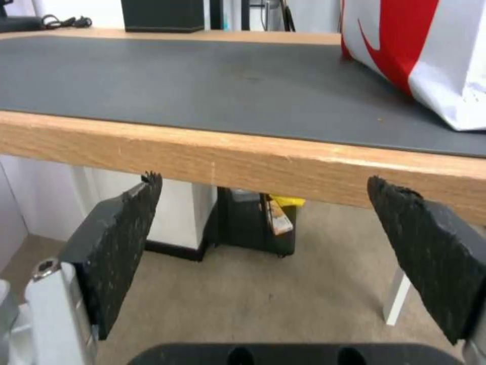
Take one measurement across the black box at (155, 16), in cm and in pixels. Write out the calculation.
Actual size ≈ 22.8 cm
Edge pixels: (123, 16), (203, 16)
Size in the image = 203 - 123 = 80 px
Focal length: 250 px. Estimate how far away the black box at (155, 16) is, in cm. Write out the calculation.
Distance from the camera = focal length * actual size / size in the image = 250 * 22.8 / 80 = 71.2 cm
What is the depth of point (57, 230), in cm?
130.2
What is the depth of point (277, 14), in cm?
238.9
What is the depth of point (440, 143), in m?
0.17
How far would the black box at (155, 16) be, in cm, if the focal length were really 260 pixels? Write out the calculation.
Distance from the camera = focal length * actual size / size in the image = 260 * 22.8 / 80 = 74.1 cm
